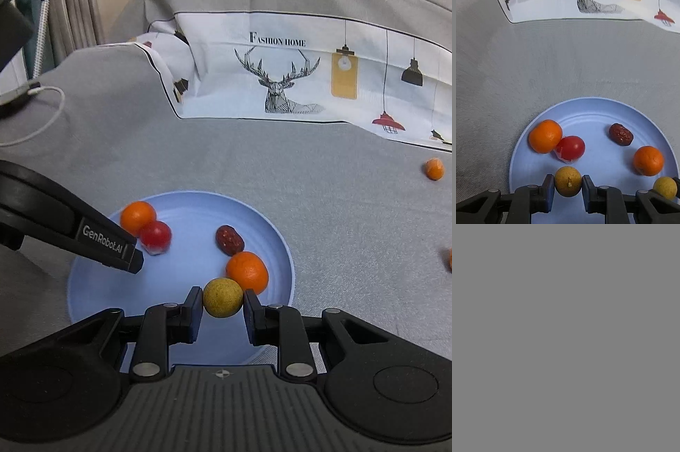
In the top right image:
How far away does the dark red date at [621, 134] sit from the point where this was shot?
21.3 cm.
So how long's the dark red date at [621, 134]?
3.3 cm.
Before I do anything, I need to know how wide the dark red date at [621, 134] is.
2.3 cm.
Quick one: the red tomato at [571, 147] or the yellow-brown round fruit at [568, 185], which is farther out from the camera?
The red tomato.
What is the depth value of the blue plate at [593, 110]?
22.8 cm.
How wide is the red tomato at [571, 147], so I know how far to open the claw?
2.8 cm.
